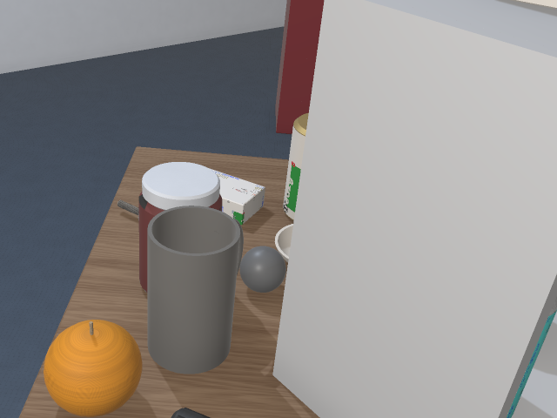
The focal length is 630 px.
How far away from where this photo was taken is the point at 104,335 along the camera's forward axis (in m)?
0.429

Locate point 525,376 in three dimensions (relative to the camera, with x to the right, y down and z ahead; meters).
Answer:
(0.167, 0.114, 0.437)

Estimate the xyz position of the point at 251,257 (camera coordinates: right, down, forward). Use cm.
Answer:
(-2.4, 4.3, 56.8)

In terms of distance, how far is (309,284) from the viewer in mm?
434

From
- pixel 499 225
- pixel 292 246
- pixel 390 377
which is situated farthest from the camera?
pixel 292 246

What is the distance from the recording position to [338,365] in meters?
0.435

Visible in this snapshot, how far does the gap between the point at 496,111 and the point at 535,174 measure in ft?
0.111

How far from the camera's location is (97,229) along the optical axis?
6.247 ft

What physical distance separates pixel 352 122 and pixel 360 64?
0.110ft

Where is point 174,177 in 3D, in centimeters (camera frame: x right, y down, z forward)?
(-8.8, -2.7, 53.1)

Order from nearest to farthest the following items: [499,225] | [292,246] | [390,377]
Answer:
[499,225], [390,377], [292,246]

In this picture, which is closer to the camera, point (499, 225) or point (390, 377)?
point (499, 225)

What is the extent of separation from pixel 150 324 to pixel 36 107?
7.904 feet

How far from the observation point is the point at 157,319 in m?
0.472

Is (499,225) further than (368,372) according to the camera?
No

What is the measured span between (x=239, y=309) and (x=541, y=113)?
345 mm

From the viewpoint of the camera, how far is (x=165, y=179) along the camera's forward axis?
1.724 feet

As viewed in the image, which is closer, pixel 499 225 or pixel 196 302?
pixel 499 225

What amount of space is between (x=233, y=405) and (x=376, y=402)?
112 mm

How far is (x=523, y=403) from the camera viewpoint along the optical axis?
486 millimetres

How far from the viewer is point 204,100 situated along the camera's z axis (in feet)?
9.525

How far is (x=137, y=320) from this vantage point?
0.536 meters

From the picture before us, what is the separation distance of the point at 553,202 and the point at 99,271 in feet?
1.385
